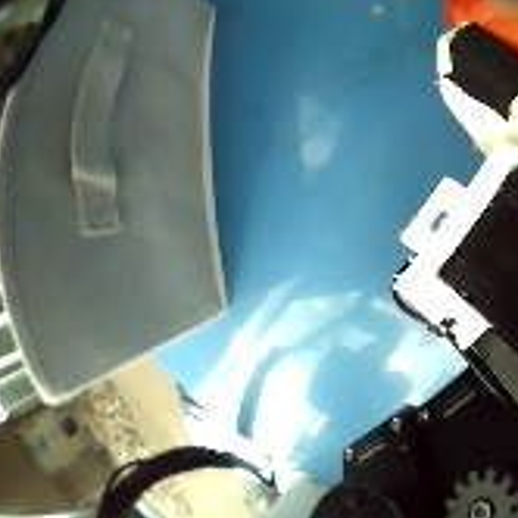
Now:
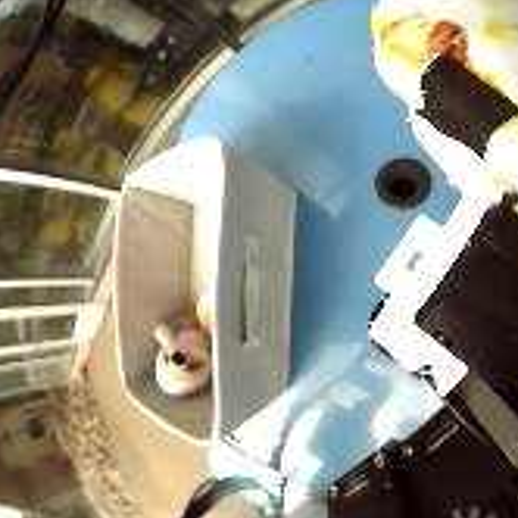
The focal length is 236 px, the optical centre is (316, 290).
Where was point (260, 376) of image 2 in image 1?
[136, 273]
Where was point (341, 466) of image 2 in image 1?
[339, 441]
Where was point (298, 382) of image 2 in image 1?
[241, 295]
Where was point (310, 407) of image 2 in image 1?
[270, 340]
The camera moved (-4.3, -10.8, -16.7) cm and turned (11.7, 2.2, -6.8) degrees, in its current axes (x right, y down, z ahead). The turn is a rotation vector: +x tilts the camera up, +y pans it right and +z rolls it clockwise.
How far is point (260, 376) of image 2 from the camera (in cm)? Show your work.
Match in image 1: (136, 273)
Lens distortion: too large to triangulate
Estimated depth: about 28.7 cm
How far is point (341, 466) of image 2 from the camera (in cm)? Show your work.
Match in image 1: (339, 441)
Lens distortion: too large to triangulate
Estimated depth: about 33.4 cm
